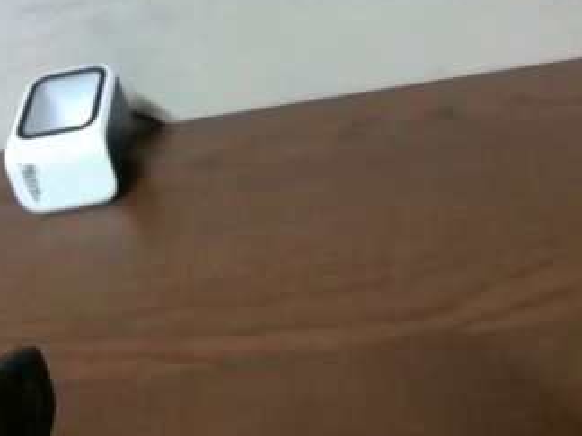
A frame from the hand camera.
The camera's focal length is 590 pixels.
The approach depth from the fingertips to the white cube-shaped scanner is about 36.4 centimeters.
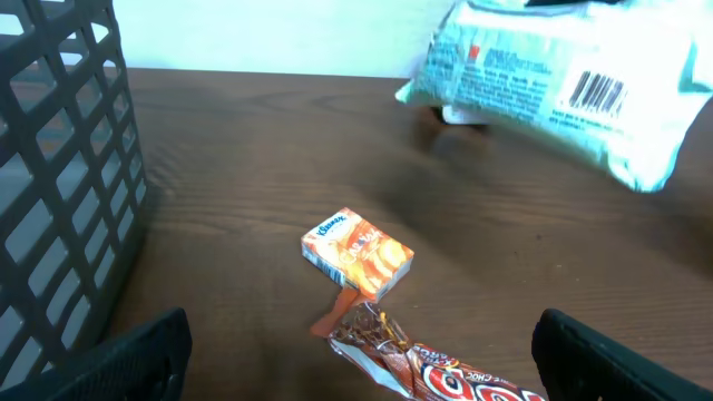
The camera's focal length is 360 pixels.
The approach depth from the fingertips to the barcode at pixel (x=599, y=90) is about 9.0 centimeters.
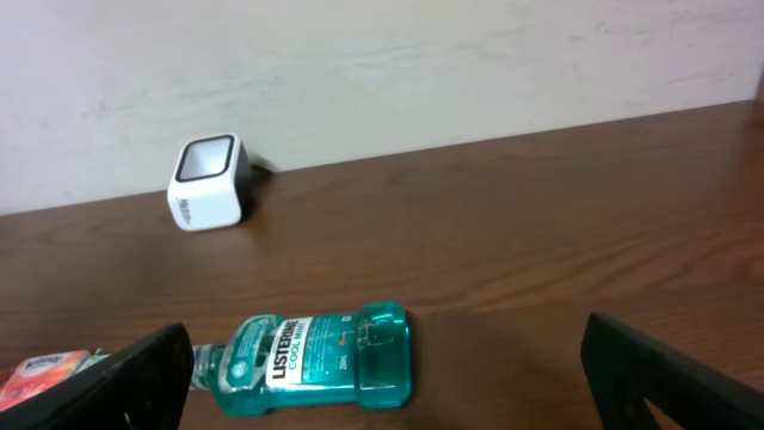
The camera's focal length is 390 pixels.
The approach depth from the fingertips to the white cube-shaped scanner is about 36.3 centimeters.
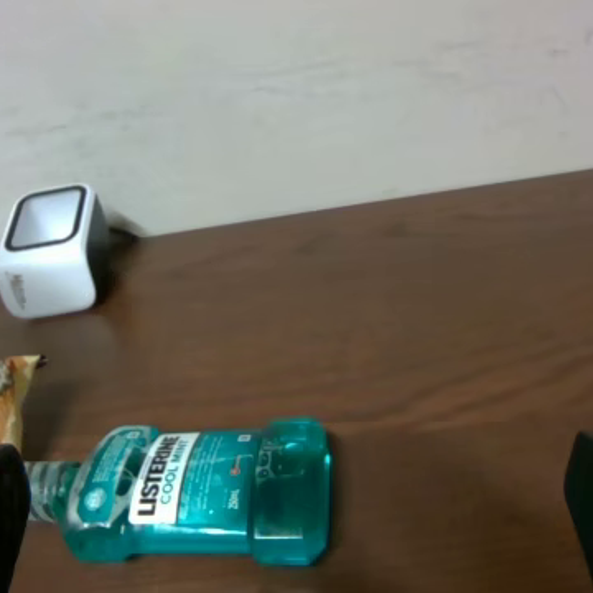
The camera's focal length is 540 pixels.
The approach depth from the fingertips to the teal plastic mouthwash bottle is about 11.8 centimeters.
